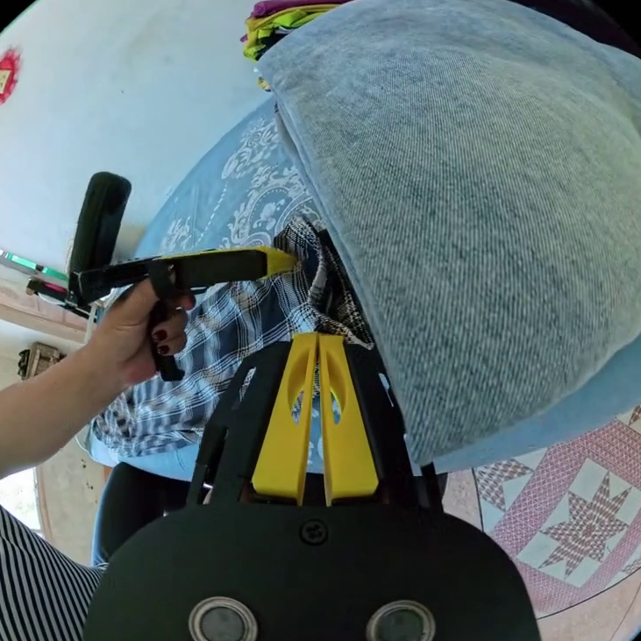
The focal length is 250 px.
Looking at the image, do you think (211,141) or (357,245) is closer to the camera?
(357,245)

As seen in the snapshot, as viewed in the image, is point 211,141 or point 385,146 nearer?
point 385,146

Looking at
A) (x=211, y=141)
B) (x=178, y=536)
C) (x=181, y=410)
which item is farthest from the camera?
(x=211, y=141)

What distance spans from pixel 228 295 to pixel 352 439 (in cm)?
33.8

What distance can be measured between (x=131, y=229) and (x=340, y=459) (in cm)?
153.0

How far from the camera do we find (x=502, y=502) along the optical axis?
520 millimetres

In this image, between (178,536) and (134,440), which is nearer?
(178,536)

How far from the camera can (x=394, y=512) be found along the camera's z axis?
44mm

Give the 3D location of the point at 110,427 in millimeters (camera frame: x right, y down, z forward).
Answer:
(-780, 372, 659)

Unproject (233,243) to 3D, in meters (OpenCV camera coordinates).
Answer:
(-0.158, -0.144, 0.431)

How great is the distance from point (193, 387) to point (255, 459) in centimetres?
35.4

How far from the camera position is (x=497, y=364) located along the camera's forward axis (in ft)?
0.16

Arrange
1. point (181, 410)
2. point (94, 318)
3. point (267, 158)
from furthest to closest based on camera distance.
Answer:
point (94, 318) → point (267, 158) → point (181, 410)

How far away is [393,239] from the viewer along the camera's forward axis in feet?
0.23

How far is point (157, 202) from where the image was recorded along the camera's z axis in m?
0.98

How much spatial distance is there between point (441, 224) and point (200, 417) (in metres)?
0.37

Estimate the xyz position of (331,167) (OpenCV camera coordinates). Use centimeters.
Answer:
(0.5, -6.6, 9.6)

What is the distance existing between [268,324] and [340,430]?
23.4 cm

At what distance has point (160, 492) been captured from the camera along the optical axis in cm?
51.1

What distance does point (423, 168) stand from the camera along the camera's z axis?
7.4 cm

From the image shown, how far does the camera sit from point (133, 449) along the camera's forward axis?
44.3 centimetres

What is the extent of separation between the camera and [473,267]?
57mm

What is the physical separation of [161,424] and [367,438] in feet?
1.56
